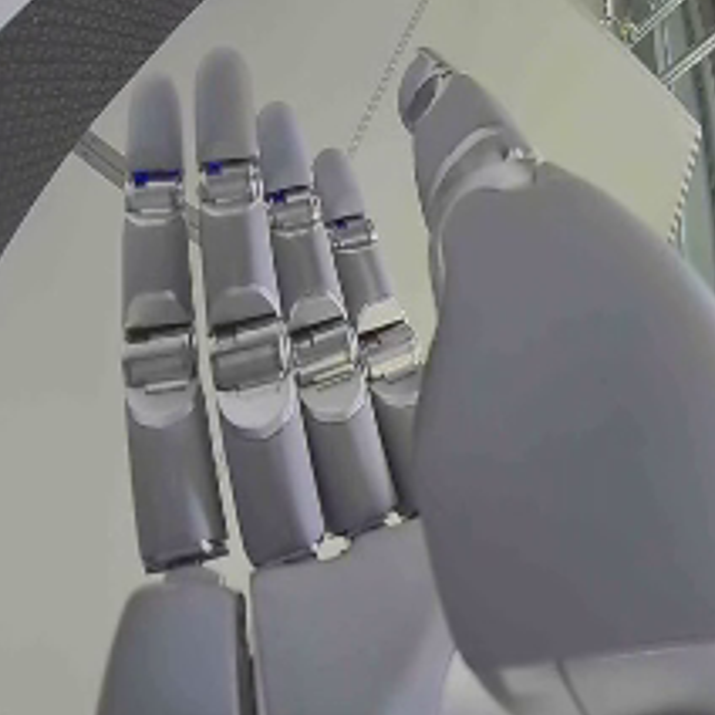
1. How far into the scene is the spot at (x=612, y=75), counting from the camera, in cm? Return JSON.
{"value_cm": 97.0}
2. Distance between the spot at (x=649, y=187) and the spot at (x=328, y=42) please
In cm, please. Return JSON.
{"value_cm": 93.1}
3. Depth check: which is nearer the camera, the spot at (x=483, y=28) or the spot at (x=706, y=231)? Return JSON.
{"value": "spot at (x=483, y=28)"}
